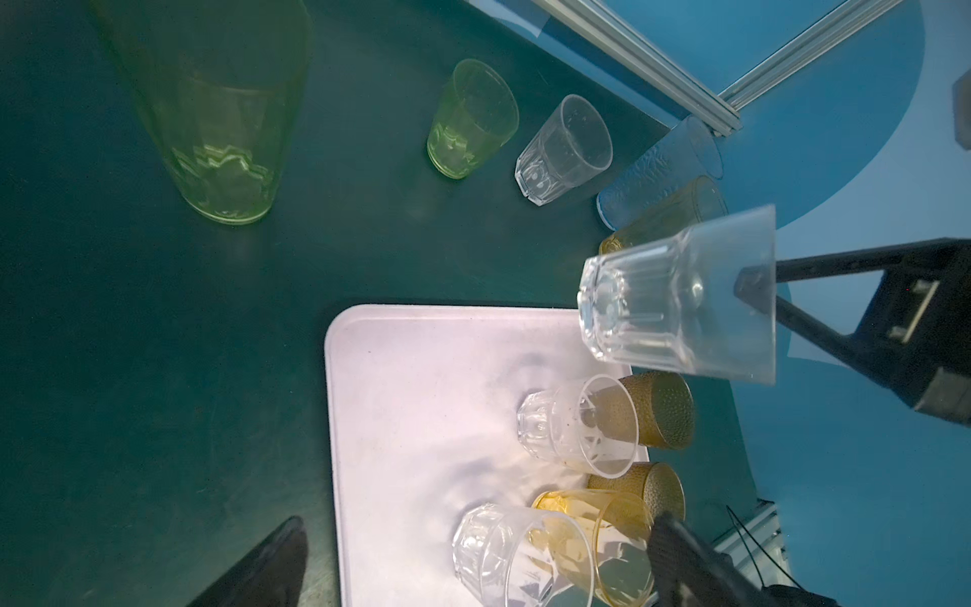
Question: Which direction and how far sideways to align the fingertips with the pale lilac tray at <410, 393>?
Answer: 6.0 cm to the left

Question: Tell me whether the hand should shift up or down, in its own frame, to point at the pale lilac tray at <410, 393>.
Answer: Down

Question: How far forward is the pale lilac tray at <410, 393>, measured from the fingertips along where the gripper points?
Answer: Approx. 17.8 cm

